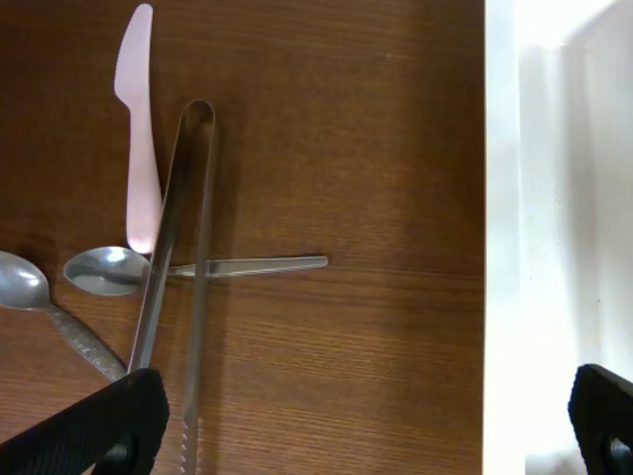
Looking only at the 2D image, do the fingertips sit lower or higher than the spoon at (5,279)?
Lower
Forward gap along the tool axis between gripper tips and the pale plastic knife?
About 22.8 centimeters
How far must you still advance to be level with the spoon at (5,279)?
About 12.1 centimeters
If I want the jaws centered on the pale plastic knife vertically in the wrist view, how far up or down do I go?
Up: 5.2 centimeters
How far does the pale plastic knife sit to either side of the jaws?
Left: 15.7 centimeters
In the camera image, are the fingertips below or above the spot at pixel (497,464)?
Above
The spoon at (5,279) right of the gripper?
No
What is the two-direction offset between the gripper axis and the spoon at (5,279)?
Left: 19.4 centimeters, then down: 4.6 centimeters
